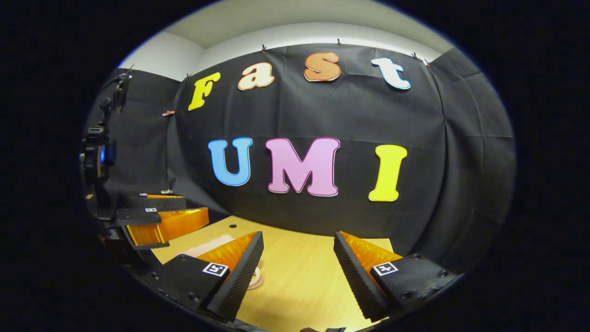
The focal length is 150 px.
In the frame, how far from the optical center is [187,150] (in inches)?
36.43

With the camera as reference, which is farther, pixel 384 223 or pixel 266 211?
pixel 266 211

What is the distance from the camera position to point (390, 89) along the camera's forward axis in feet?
1.747

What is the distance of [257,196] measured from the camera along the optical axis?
0.842 metres

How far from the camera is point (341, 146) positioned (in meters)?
0.658

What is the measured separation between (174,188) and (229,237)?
58.4cm

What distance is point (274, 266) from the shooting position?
0.525 metres

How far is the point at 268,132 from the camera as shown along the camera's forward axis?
75.1 centimetres

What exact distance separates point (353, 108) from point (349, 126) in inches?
4.22

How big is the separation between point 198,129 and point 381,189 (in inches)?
49.02

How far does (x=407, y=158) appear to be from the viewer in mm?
573

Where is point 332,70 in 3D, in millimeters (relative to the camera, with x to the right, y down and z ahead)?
(194, -598, 601)

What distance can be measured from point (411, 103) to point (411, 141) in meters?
0.234

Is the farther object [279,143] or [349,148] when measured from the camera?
[279,143]

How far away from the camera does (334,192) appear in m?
0.704

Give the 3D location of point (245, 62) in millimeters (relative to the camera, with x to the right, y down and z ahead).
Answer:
(-347, -836, 709)

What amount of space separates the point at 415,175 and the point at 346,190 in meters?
0.385

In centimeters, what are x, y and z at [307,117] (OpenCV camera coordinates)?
(5.4, -28.7, 68.1)

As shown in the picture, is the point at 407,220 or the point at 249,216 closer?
the point at 407,220

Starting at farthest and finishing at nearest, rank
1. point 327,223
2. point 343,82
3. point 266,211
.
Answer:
1. point 266,211
2. point 327,223
3. point 343,82

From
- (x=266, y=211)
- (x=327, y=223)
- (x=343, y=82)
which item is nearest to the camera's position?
(x=343, y=82)

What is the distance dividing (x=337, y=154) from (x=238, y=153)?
1.771ft

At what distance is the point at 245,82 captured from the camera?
740 mm
